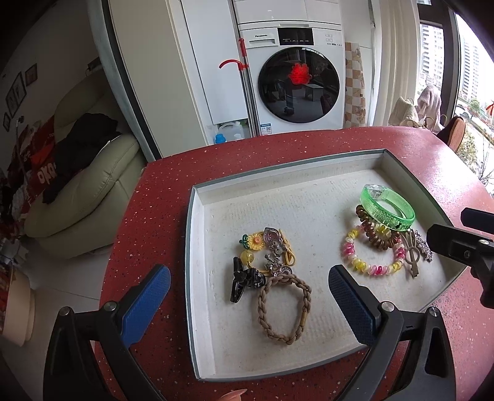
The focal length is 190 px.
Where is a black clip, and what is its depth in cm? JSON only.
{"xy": [249, 277], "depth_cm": 16.1}
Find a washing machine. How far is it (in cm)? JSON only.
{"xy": [295, 60], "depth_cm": 78.2}
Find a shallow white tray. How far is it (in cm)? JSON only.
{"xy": [309, 199], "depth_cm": 22.8}
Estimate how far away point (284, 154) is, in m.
0.309
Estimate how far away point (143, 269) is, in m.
0.205
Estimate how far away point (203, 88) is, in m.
0.922
